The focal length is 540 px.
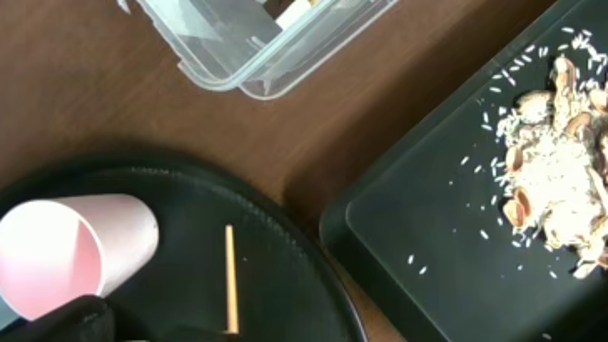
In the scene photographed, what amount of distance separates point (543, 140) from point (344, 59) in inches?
5.72

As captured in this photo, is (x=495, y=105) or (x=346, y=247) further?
(x=346, y=247)

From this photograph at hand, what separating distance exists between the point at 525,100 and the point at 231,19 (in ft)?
0.672

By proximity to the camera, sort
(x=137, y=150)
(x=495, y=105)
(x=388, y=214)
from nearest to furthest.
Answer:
1. (x=495, y=105)
2. (x=388, y=214)
3. (x=137, y=150)

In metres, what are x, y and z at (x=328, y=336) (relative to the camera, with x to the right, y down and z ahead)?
(0.019, 0.117, 0.397)

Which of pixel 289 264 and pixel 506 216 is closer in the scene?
pixel 506 216

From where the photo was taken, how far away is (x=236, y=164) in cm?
40.6

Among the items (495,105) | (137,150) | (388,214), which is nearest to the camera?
(495,105)

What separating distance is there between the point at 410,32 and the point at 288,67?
0.287 ft

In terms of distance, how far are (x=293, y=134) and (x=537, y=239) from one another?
0.600 ft

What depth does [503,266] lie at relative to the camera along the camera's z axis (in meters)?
0.360

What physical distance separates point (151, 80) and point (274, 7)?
0.413 feet

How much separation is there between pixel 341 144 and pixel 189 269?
5.82 inches

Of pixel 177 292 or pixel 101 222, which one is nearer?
pixel 101 222

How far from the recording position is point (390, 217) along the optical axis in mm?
377

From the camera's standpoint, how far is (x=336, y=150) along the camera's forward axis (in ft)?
1.261

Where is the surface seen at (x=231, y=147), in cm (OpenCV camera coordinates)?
(-5.2, -1.8, 40.5)

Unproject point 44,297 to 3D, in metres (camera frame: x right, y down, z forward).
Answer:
(-0.161, 0.078, 0.366)

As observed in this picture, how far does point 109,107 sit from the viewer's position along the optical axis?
42.8 cm

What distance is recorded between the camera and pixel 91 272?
1.228ft

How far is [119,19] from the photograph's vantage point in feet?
1.373

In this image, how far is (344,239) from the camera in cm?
38.0

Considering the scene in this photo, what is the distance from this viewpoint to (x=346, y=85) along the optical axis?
37.7 cm
